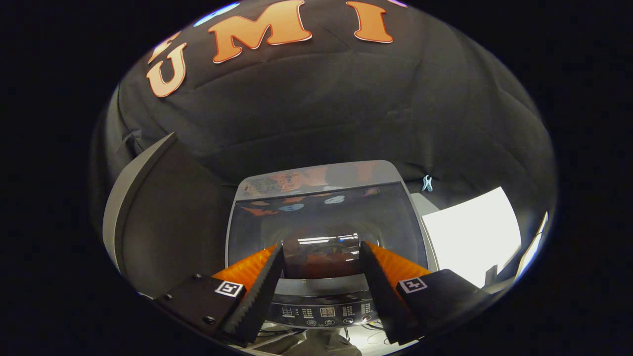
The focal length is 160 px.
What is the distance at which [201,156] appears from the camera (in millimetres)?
676

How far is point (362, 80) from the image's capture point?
0.498 metres

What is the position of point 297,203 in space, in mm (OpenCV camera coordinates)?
(-46, 53, 312)

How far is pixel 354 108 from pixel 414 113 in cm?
33.4

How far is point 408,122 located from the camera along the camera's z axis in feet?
2.223

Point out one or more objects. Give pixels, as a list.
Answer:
- washing machine (326, 218)
- control panel (324, 313)

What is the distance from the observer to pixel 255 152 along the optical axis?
0.718m

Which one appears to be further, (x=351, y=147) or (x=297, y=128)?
(x=351, y=147)

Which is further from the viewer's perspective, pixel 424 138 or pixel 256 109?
pixel 424 138

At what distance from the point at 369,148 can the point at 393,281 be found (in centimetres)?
79.5

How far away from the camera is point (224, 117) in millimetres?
539

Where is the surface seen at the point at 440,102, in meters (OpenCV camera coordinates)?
(0.639, -0.479, 0.557)

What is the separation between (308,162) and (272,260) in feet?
2.369

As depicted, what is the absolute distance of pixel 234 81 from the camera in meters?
0.421

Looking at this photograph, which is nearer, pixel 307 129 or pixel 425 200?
pixel 307 129

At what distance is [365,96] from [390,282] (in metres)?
0.699

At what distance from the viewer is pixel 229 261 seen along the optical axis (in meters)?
0.210

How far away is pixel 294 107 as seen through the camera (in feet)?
1.869
